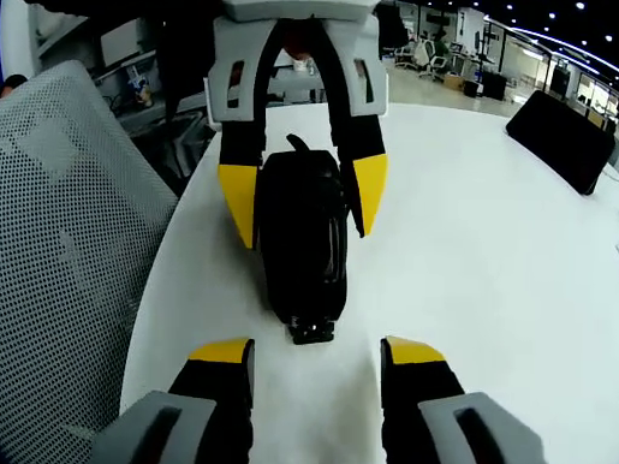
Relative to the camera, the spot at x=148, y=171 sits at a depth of 0.225 m.
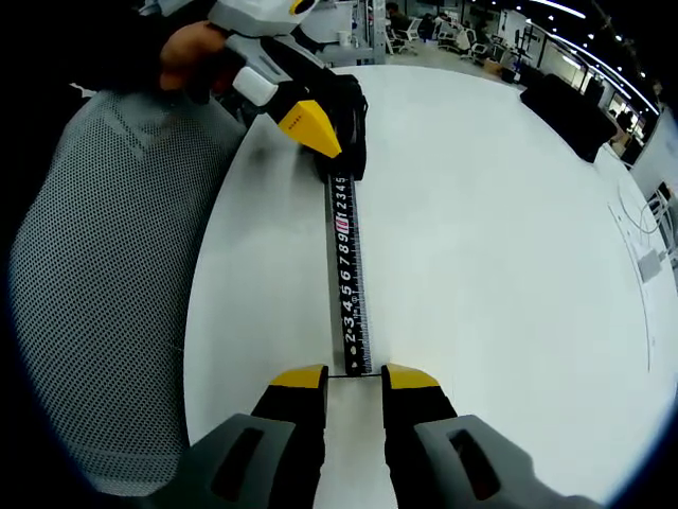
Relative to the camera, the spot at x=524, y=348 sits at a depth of 0.116 m.
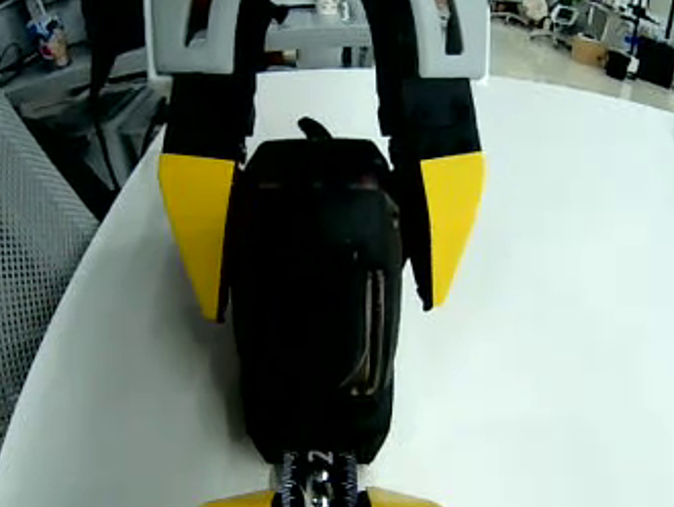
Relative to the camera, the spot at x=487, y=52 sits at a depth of 0.114 m.
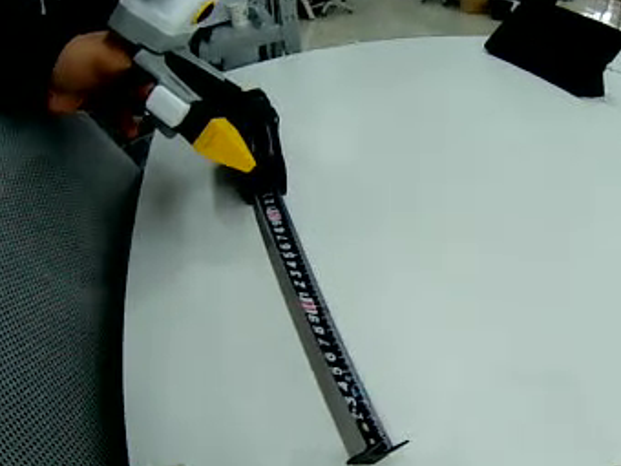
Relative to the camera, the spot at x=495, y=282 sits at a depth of 0.238 m.
